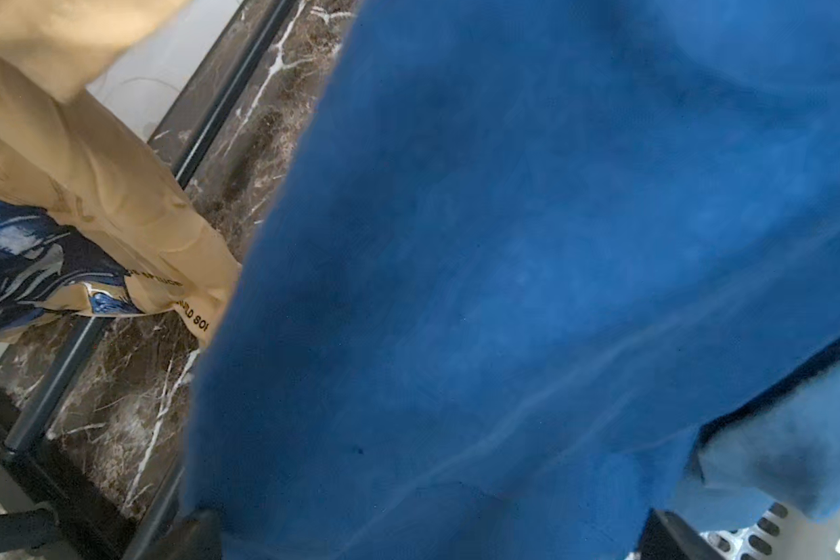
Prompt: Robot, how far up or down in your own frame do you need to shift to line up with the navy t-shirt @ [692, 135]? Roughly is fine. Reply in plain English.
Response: Approximately 8 centimeters up.

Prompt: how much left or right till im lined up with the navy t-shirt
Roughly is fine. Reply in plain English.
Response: 4 centimeters to the right to line up with the navy t-shirt.

